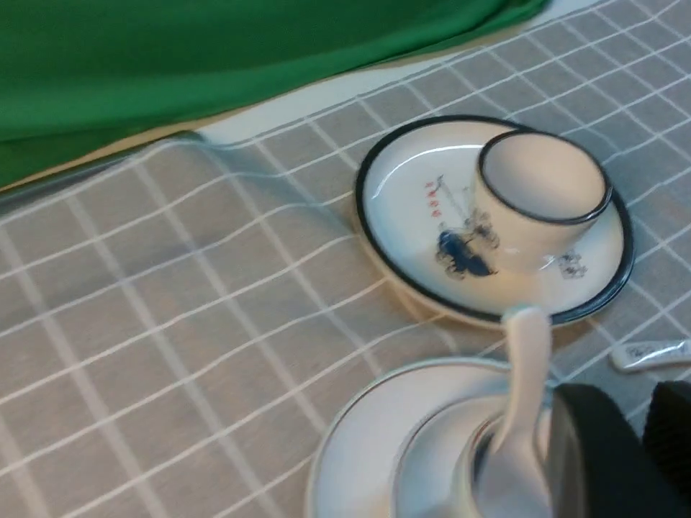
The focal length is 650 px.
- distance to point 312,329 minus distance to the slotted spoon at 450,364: Not in view
- the spoon at 528,381 depth (from camera): 24.9 centimeters
